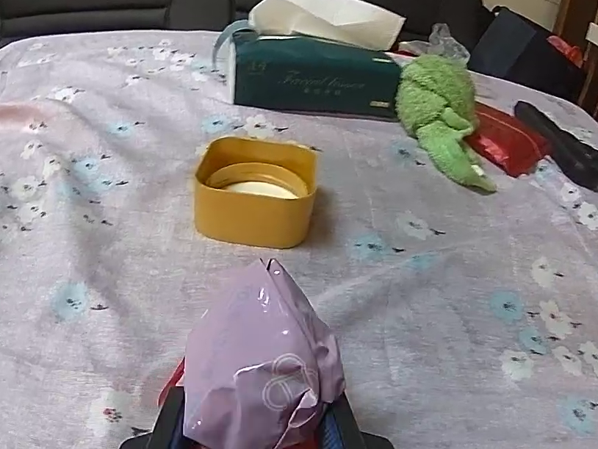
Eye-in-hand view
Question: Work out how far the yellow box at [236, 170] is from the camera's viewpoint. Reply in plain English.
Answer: The camera is 10.3 inches from the yellow box at [236, 170].

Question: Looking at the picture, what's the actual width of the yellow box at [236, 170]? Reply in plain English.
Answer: Something like 2.4 inches.

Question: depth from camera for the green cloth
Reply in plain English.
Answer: That's 12.7 inches.

